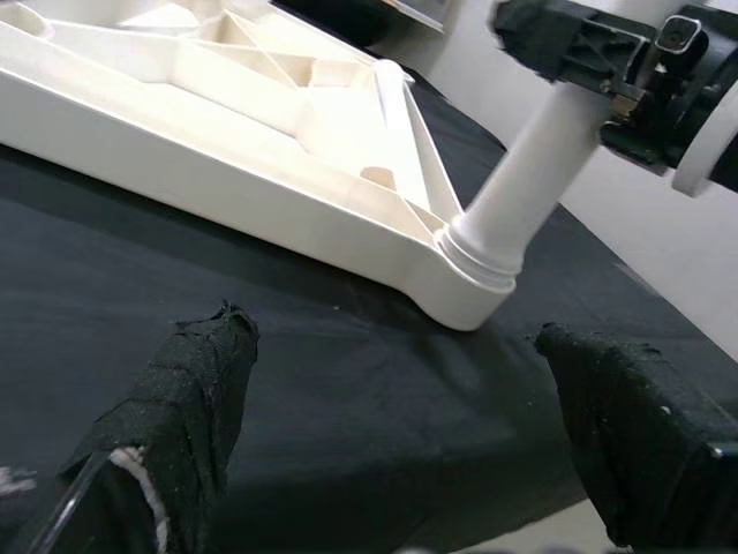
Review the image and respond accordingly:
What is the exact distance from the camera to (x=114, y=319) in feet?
0.555

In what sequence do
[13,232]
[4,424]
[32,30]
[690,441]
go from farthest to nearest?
[32,30], [13,232], [4,424], [690,441]

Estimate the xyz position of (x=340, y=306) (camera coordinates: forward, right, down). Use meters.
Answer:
(0.237, -0.016, 0.015)

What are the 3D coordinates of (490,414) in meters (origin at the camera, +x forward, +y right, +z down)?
(0.231, 0.058, 0.068)

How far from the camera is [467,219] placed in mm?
257

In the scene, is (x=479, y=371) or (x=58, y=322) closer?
(x=58, y=322)

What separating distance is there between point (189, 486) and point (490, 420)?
0.184 metres

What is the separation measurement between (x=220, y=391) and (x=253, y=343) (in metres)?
0.024

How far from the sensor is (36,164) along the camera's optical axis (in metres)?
0.208

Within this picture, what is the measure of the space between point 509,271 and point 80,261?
0.672 ft

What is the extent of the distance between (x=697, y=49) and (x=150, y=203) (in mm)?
242

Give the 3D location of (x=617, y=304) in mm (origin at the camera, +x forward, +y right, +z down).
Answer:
(466, 244, 28)

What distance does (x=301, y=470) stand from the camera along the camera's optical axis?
0.162 metres

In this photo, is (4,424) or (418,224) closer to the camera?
(4,424)

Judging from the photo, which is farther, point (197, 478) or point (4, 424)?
point (4, 424)

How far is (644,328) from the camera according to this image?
1.470ft

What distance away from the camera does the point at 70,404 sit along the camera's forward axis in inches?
5.49

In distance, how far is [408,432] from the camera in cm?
19.7

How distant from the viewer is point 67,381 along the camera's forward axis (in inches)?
5.66

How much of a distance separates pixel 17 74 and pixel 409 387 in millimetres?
218

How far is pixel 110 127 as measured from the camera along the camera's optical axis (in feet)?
0.677

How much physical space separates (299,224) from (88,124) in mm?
103

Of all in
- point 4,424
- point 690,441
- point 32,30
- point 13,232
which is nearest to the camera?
point 690,441
